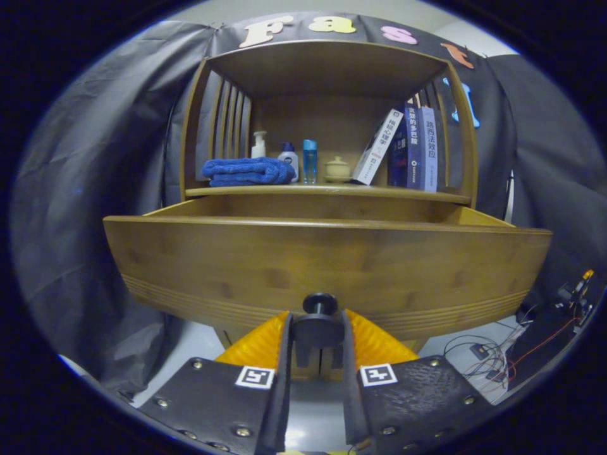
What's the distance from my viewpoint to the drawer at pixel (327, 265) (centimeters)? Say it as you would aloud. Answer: Fifteen centimetres
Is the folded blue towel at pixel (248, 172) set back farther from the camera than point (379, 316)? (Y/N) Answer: Y
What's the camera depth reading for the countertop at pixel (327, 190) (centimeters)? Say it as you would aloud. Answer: Thirty-two centimetres
